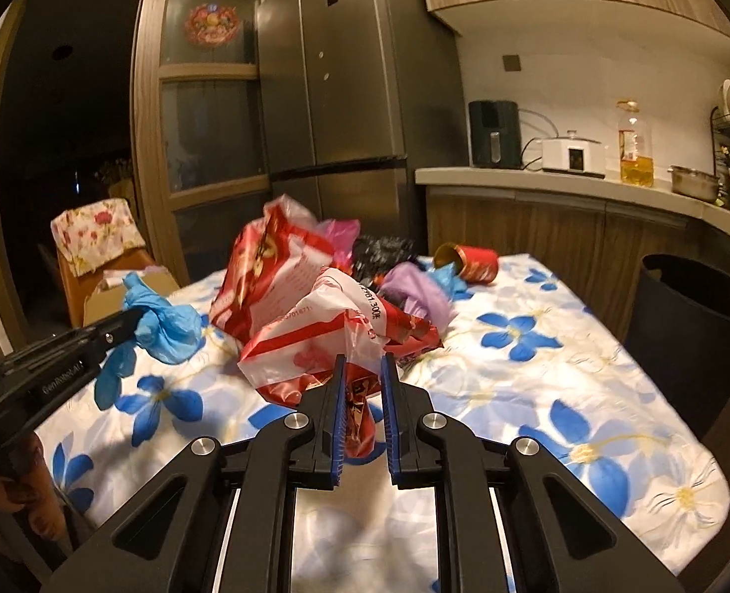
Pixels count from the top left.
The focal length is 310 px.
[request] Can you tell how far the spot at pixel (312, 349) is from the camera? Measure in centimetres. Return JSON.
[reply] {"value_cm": 13.2}
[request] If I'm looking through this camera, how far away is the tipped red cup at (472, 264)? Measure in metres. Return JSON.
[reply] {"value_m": 0.397}
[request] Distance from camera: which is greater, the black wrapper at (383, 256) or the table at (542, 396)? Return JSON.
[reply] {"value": "black wrapper"}
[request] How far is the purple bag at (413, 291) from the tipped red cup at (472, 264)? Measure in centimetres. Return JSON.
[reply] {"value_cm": 16.1}
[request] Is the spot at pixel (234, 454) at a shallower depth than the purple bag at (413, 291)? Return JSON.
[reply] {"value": true}
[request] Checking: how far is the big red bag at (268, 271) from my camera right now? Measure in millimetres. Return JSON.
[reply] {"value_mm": 249}
